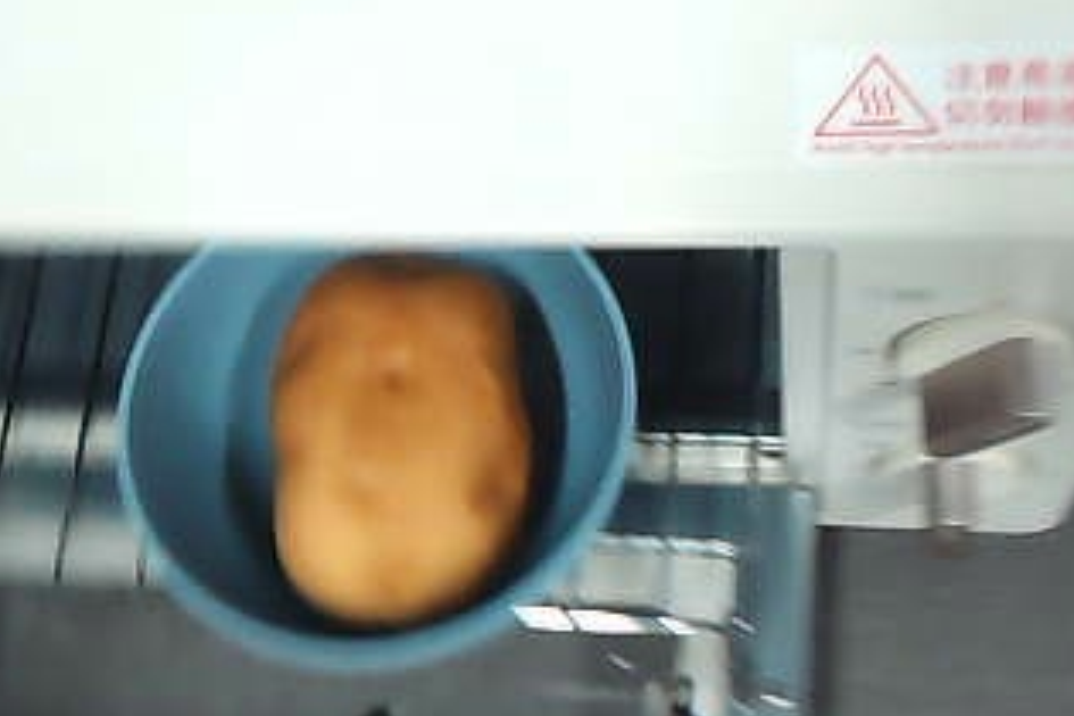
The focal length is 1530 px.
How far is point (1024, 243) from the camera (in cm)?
26.6
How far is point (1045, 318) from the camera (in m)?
0.29
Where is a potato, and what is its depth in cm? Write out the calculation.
Position in the image: (404, 434)
Edges: (274, 444), (533, 444)
Span in pixels = 533 − 274 = 259 px
Actual span ≈ 5.9 cm
Depth = focal length × actual span ÷ span in pixels = 1530 × 5.9 ÷ 259 = 34.9 cm
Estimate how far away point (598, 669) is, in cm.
45.5
